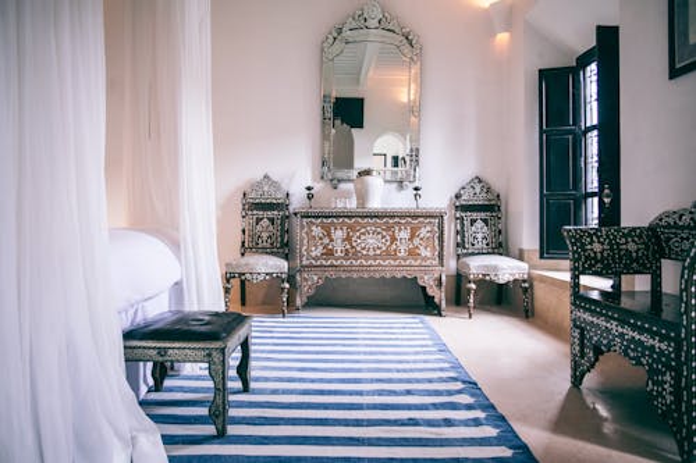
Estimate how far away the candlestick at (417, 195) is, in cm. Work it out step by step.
Edge pixels: (417, 185), (417, 208)
Actual span ≈ 25.1 cm
Span in the image = 208 - 185 = 23 px
Focal length ≈ 440 px
Distance = focal length * actual span / span in the image = 440 * 25.1 / 23 = 480.2 cm
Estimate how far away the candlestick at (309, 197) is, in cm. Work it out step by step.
Edge pixels: (309, 185), (310, 207)
Actual span ≈ 23.9 cm
Span in the image = sqrt((310 - 309)^2 + (207 - 185)^2) = 22 px
Distance = focal length * actual span / span in the image = 440 * 23.9 / 22 = 478.0 cm
